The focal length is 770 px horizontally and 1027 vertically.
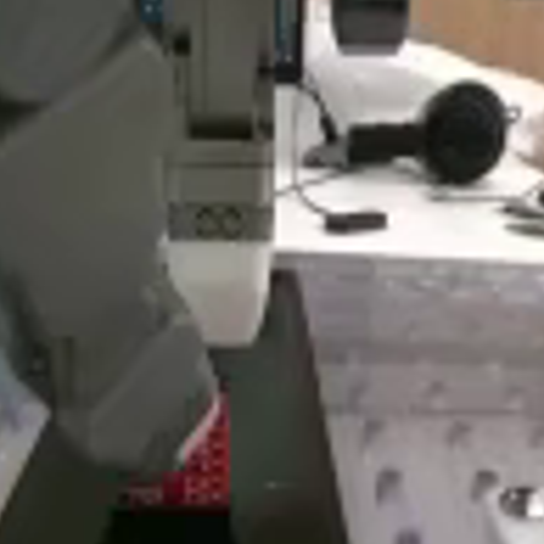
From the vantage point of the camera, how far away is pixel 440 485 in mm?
191

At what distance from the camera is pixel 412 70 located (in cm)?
106.8

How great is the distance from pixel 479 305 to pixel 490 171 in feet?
2.570

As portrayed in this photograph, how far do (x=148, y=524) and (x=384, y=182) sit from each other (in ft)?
2.738

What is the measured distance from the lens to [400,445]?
0.208 metres

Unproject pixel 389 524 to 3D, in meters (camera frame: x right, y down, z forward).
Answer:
(0.027, 0.044, 0.175)

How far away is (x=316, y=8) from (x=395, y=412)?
918 millimetres

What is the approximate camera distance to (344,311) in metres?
0.304

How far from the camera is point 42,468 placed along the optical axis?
0.564 feet

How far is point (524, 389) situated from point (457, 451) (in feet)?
0.166

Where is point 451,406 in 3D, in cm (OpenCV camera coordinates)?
(5.5, 3.1, 23.2)

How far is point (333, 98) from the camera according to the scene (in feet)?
3.535

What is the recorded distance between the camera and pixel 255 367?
8.94 inches

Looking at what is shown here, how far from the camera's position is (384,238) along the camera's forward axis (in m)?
0.713

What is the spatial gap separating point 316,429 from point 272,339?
0.056 meters

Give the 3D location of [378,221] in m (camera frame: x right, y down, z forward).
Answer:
(0.104, -0.037, 0.746)

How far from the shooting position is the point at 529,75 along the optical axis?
8.273ft
